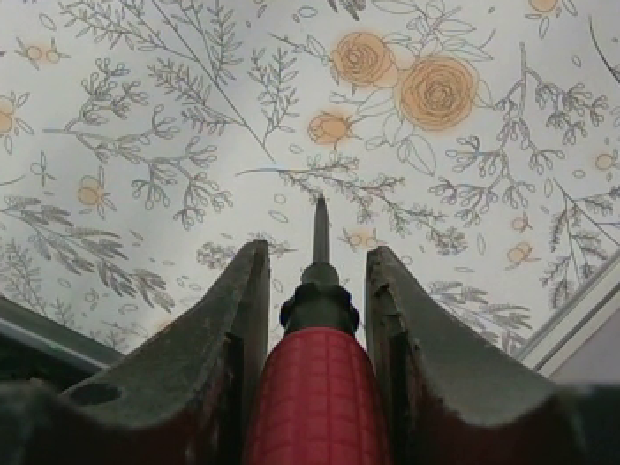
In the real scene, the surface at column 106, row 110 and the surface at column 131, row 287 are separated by 109 mm, point to point.
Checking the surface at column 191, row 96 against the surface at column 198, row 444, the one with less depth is the surface at column 198, row 444.
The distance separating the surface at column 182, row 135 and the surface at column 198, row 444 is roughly 297 mm.
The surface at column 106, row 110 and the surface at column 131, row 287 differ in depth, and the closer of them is the surface at column 106, row 110.
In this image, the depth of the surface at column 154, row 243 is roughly 386 mm.
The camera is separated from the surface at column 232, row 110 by 343 mm.
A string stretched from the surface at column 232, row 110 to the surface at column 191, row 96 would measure 21 mm.
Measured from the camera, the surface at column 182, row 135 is 351 mm away.
